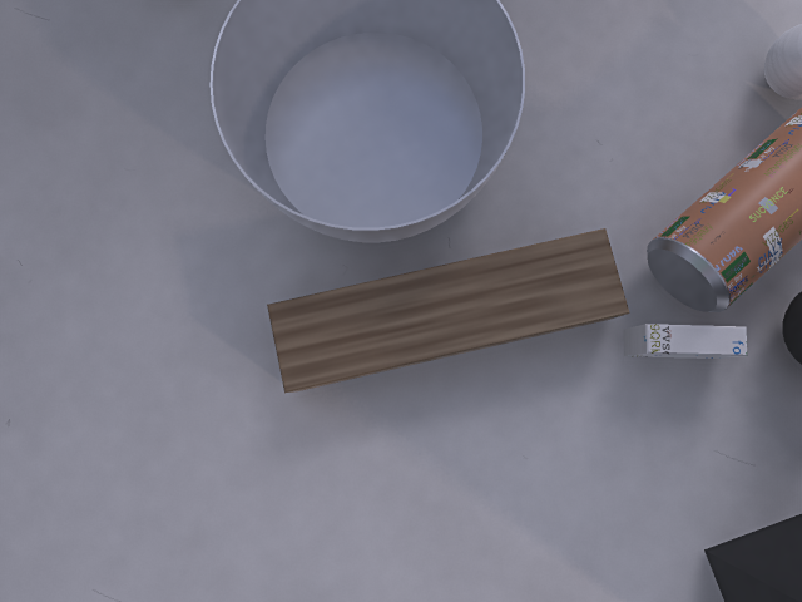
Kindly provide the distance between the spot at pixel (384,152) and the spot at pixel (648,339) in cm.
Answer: 18.5
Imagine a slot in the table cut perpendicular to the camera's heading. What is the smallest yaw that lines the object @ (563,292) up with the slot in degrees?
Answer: 13
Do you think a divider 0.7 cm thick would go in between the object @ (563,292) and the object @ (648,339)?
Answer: Yep.
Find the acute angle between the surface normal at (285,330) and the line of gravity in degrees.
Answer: 0
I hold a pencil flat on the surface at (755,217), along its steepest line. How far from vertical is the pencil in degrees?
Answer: 83
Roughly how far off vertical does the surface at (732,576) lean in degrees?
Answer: 0
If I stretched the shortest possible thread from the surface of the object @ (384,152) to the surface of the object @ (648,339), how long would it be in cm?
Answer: 11.3
